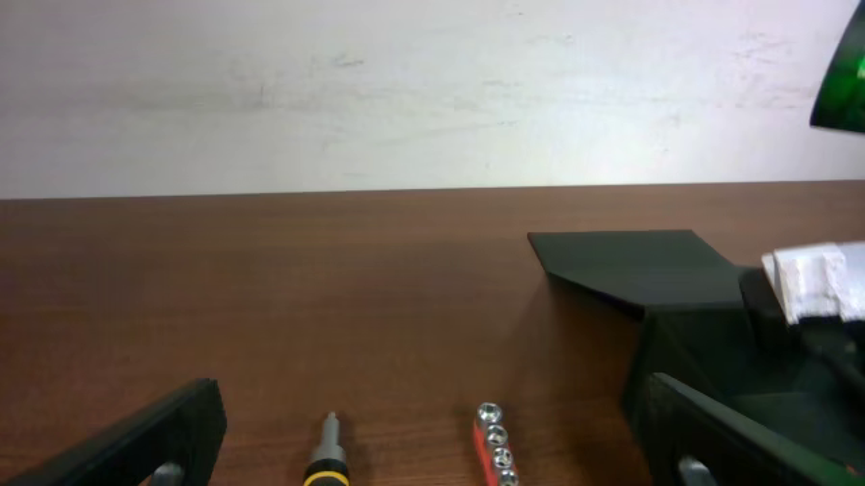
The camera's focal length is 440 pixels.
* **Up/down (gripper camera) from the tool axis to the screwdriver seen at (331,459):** down
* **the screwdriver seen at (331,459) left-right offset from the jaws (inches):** left 2.2
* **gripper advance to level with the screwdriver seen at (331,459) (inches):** 3.8
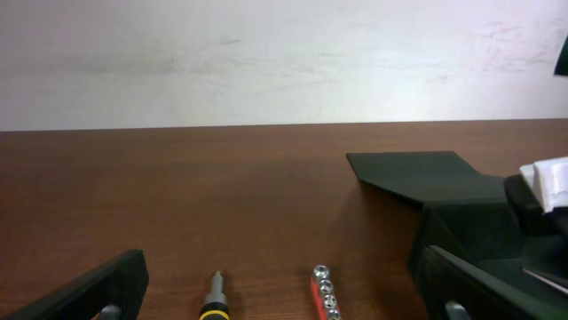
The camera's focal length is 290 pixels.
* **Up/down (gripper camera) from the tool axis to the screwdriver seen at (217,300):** down
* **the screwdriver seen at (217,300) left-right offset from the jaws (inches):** left 2.2
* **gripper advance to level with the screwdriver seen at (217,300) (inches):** 3.9
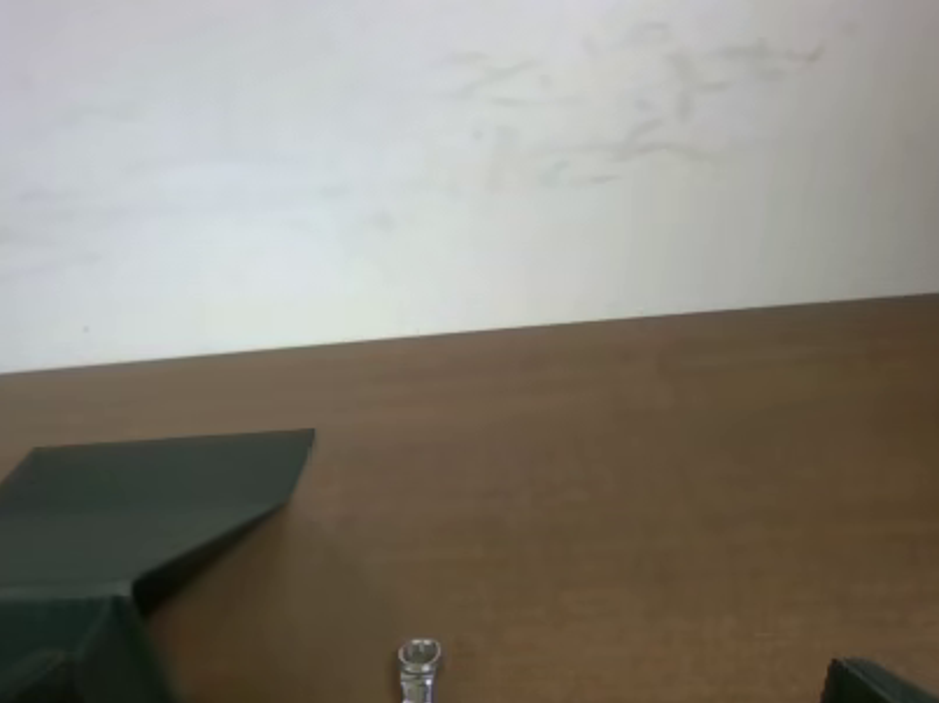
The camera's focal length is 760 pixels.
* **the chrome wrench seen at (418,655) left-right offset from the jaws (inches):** left 0.6
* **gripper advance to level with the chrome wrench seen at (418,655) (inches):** 7.0
